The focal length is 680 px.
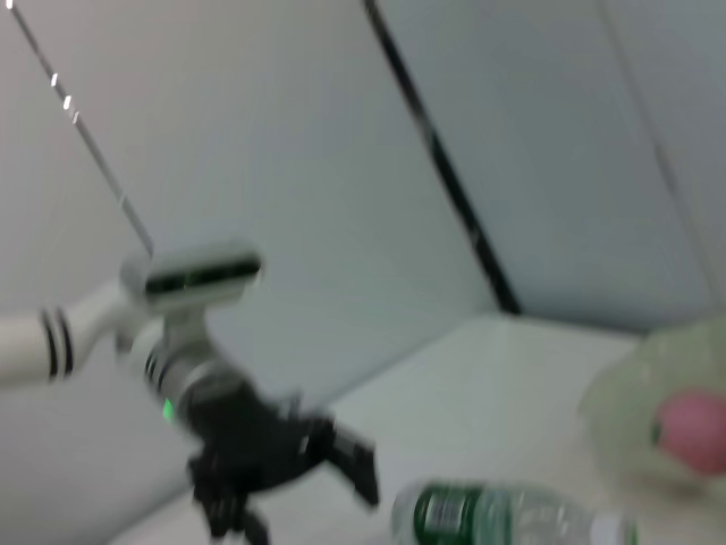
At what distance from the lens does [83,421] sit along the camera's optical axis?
0.825 m

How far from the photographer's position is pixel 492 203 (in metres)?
0.909

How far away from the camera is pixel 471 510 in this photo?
0.474 meters

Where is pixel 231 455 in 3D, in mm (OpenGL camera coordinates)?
(-93, -122, -463)

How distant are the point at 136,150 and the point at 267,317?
0.853ft

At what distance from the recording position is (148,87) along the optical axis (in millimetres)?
824

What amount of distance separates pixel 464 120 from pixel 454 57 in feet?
0.277

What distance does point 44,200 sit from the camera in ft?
2.594

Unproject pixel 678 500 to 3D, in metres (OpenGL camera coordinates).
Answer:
(0.212, -0.156, -0.477)

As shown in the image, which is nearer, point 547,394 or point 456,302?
point 547,394

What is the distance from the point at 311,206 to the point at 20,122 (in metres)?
0.348

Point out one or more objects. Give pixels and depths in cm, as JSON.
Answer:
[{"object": "bottle", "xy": [505, 517], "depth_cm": 45.6}]

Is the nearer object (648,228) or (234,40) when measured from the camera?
(648,228)

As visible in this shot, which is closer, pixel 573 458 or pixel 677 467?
pixel 677 467

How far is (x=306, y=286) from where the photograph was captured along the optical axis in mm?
913

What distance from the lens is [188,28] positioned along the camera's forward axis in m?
0.833

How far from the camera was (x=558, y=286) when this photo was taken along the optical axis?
872 millimetres

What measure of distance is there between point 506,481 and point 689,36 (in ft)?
1.245
